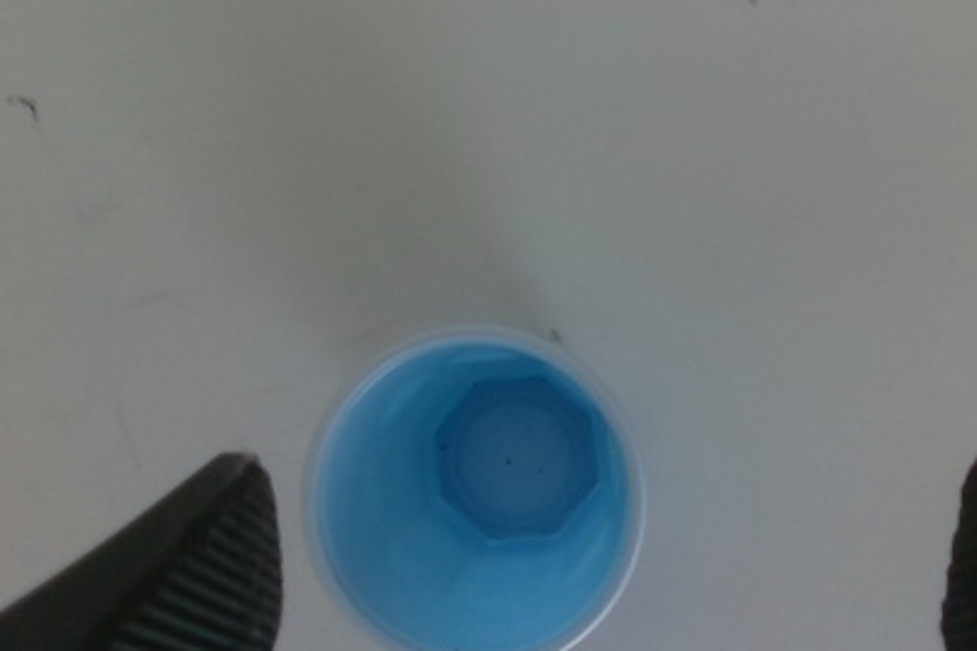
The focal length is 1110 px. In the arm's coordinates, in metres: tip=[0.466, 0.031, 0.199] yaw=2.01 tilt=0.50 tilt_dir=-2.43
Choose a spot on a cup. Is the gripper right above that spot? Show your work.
Cup: pixel (477, 496)
Where the gripper would land: (678, 434)
Offset right in the picture ≈ -0.057 m
Offset up in the picture ≈ -0.018 m
Picture right, in the arm's axes = (cos(yaw), sin(yaw)) = (cos(2.01), sin(2.01)) = (-0.425, 0.905)
Picture up, in the arm's axes = (-sin(yaw), cos(yaw)) = (-0.905, -0.425)
Move = offset right × picture right + offset up × picture up = -0.057 × (-0.425, 0.905) + (-0.018) × (-0.905, -0.425) = (0.041, -0.044) m
New position = tip + move = (0.466, 0.031) + (0.041, -0.044) = (0.507, -0.013) m
Length of the move = √(0.041² + (-0.044)²) = 0.060 m
Lined up (within 0.02 m)? 0.060 ≥ 0.02, so no
